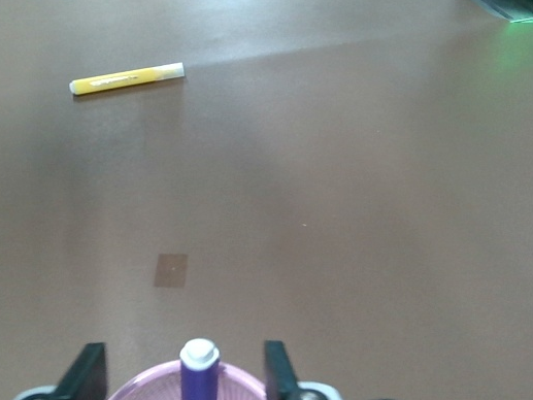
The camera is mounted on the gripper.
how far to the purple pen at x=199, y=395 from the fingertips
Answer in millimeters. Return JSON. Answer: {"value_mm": 16}
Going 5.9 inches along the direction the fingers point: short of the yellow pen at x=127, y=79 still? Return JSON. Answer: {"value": true}
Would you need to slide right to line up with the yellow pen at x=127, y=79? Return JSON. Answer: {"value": false}
